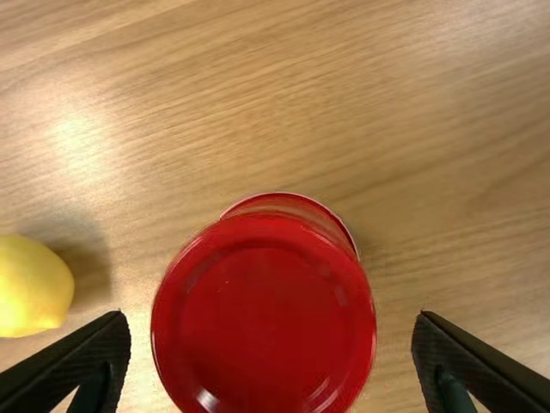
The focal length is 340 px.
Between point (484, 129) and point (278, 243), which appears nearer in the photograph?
point (278, 243)

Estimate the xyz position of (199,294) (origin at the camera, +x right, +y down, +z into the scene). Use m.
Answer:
(-0.019, 0.023, 0.089)

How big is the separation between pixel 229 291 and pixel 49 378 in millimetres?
42

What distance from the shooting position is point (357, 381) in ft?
0.28

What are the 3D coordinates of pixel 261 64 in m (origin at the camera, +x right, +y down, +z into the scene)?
(-0.005, -0.090, 0.209)

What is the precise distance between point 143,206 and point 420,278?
0.17 m

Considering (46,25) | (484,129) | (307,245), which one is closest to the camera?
(307,245)

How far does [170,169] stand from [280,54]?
0.328 feet

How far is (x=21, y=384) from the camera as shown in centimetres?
5.8

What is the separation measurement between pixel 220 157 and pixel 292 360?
0.474 ft

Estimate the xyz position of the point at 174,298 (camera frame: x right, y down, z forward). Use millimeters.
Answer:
(-25, 24, 88)

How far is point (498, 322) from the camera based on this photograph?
19.2 centimetres

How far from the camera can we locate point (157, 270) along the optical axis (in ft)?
0.68

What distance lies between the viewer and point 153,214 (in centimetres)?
20.9

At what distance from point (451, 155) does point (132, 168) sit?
0.20 metres

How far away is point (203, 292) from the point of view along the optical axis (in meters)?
0.09

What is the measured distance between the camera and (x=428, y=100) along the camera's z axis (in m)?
0.20

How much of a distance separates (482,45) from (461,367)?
0.676ft

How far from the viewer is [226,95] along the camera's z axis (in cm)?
20.9

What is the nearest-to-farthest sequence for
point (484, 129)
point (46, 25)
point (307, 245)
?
point (307, 245) < point (484, 129) < point (46, 25)

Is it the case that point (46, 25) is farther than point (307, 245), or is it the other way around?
point (46, 25)

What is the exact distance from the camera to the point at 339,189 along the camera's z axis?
0.20 m

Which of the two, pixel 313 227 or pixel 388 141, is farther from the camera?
pixel 388 141
